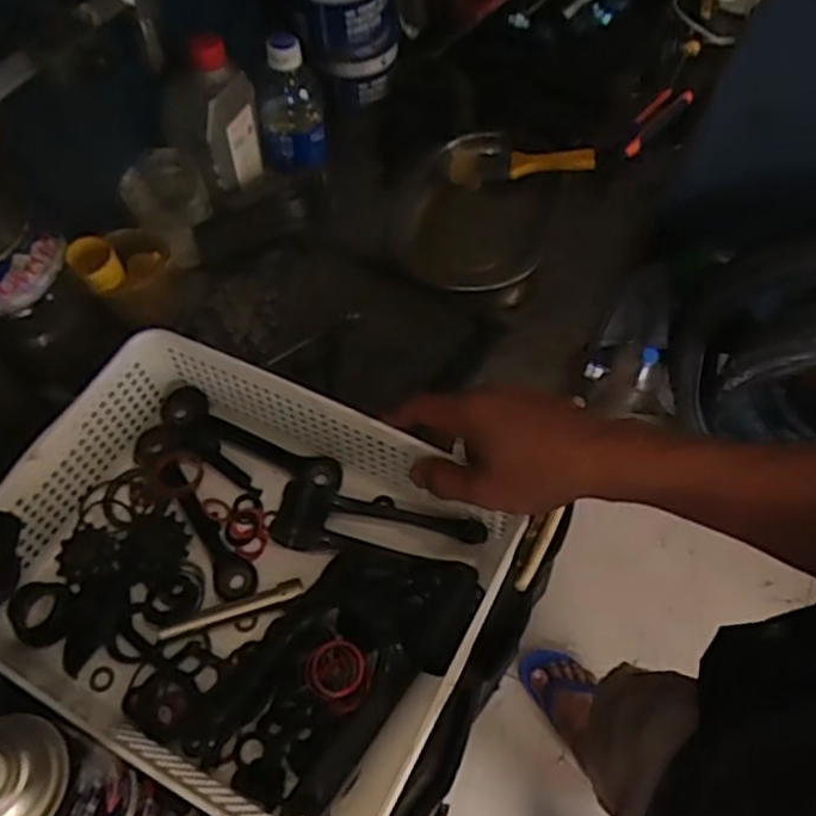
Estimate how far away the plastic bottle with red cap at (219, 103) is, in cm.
70.0
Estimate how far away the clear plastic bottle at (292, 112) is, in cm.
73.2
